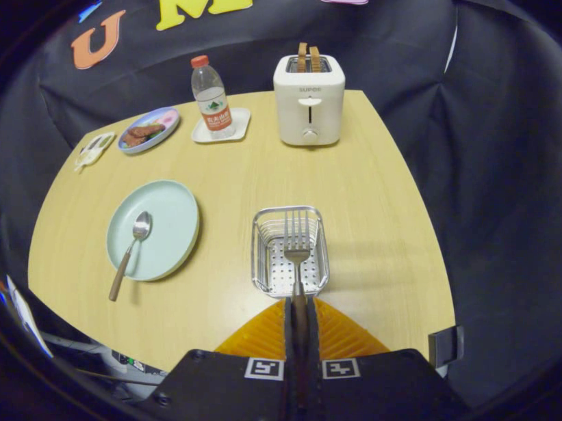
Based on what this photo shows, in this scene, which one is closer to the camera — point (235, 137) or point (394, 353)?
point (394, 353)

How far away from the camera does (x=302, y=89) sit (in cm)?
30.0

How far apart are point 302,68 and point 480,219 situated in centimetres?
76.7

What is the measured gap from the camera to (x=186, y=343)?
0.237 m

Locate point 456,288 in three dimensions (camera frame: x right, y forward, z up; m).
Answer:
(0.721, 0.641, -0.389)

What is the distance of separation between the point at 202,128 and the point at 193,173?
0.561 feet

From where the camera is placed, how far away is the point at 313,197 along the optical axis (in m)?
0.363

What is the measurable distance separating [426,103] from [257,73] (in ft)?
2.178

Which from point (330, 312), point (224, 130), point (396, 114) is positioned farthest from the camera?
point (396, 114)

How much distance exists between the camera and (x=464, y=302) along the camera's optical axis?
577 millimetres

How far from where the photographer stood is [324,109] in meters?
0.332

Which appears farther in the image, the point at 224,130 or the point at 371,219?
the point at 224,130

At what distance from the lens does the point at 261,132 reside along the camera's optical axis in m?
0.473

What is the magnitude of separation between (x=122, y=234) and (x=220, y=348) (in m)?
0.390

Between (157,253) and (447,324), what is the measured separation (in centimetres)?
46.6

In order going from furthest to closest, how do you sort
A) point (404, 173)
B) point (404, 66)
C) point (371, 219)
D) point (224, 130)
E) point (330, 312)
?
1. point (404, 66)
2. point (224, 130)
3. point (404, 173)
4. point (371, 219)
5. point (330, 312)

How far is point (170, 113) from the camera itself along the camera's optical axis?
545 millimetres

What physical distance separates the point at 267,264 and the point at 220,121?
0.347 metres

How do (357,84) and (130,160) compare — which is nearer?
(130,160)

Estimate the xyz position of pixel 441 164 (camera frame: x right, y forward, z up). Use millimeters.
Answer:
(646, 699, 214)

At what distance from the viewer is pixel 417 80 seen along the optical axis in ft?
1.829

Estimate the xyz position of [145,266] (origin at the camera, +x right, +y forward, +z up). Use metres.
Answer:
(-0.231, 0.309, -0.108)

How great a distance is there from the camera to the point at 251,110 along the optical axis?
53.6cm
